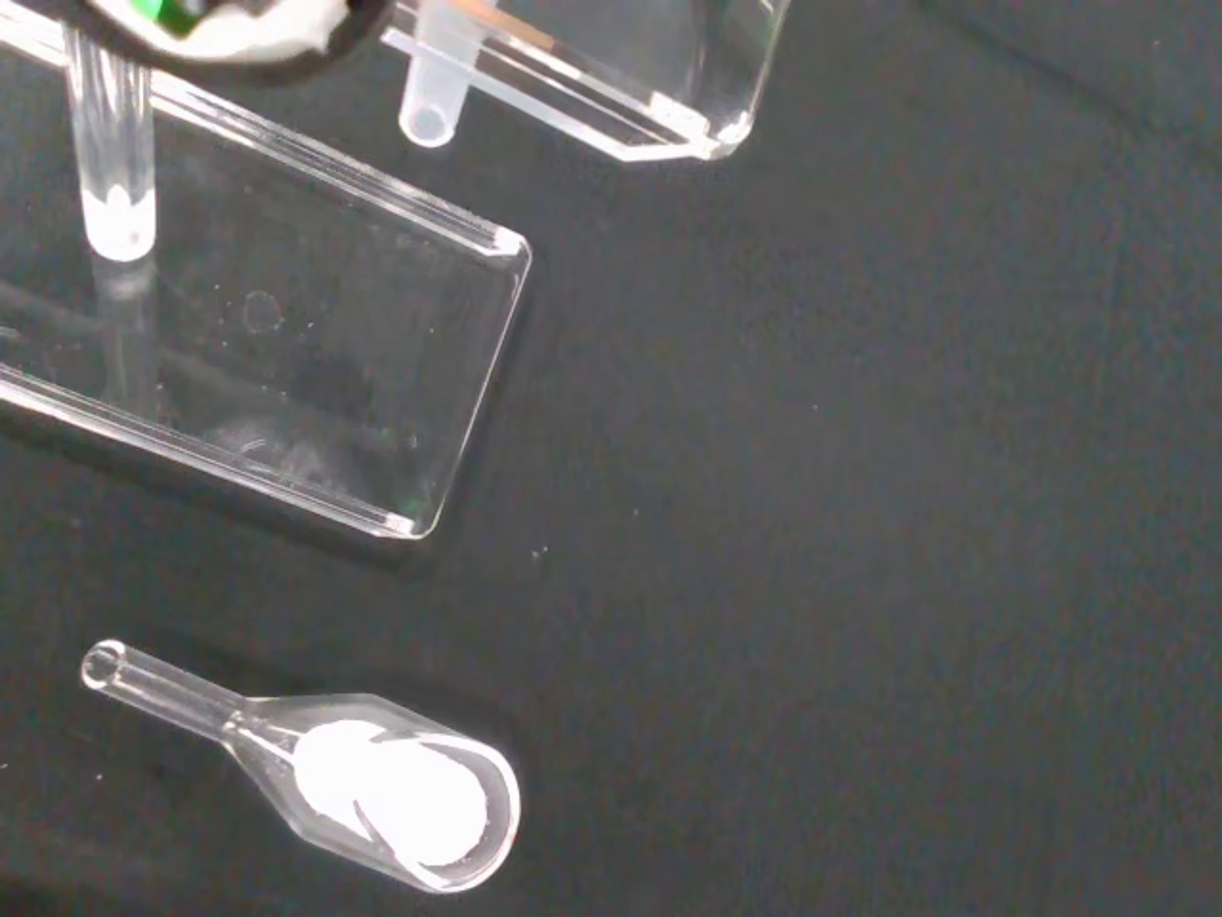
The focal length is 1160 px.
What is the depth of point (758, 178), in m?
0.38
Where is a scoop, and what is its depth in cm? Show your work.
Pixel: (384, 784)
Endpoints: (84, 656), (513, 843)
Size in the image = √((513 − 84)² + (843 − 656)²) = 468 px
Actual size ≈ 11.0 cm
Depth = focal length × actual size ÷ size in the image = 1160 × 11.0 ÷ 468 = 27.3 cm
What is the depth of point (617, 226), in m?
0.36
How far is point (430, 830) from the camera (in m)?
0.28
